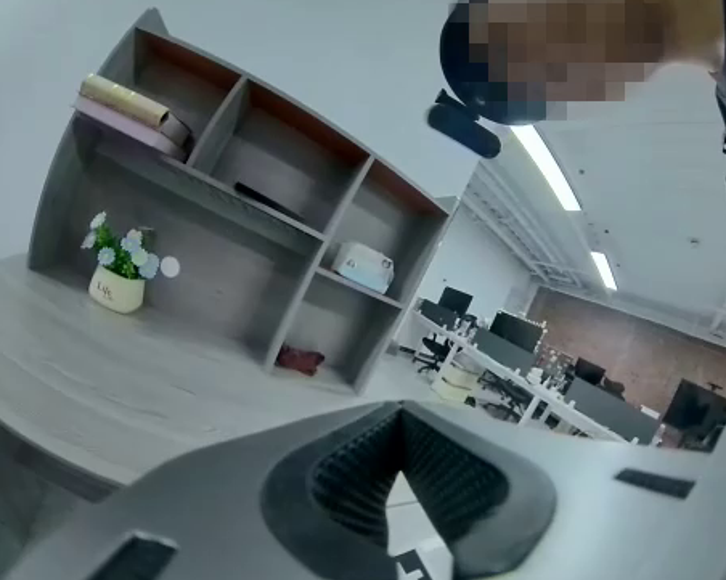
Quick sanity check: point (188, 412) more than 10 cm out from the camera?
Yes
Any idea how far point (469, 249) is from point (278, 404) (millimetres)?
3409 mm
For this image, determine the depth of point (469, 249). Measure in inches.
128.6 in
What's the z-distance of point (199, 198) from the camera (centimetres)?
42.9 cm
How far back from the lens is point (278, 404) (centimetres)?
42.2 cm
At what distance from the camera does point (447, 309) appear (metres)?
2.810 m
